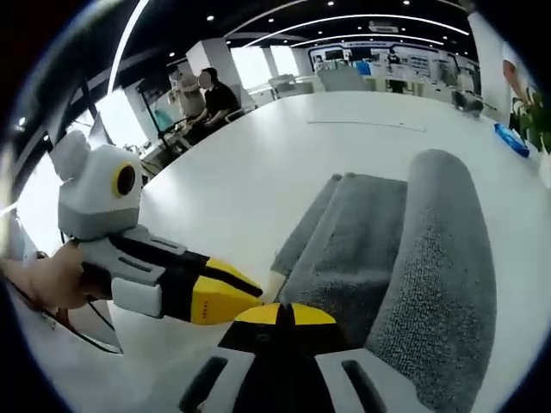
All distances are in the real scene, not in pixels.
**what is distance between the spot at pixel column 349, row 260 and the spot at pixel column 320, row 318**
Straight line: 59 millimetres.

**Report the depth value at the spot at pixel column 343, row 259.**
Looks like 136 millimetres.

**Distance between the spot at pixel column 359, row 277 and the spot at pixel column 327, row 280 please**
Roughly 25 millimetres in a straight line.

